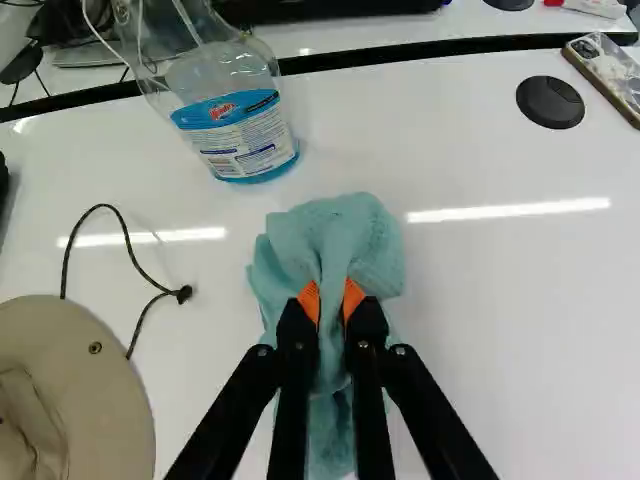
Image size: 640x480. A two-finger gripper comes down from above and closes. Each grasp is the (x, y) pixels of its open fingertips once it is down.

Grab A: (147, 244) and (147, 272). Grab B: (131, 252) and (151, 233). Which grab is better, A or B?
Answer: B

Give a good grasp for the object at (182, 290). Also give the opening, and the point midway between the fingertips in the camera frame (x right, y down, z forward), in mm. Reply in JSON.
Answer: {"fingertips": [[128, 273], [165, 244]], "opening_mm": 51, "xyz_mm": [-208, 11, 272]}

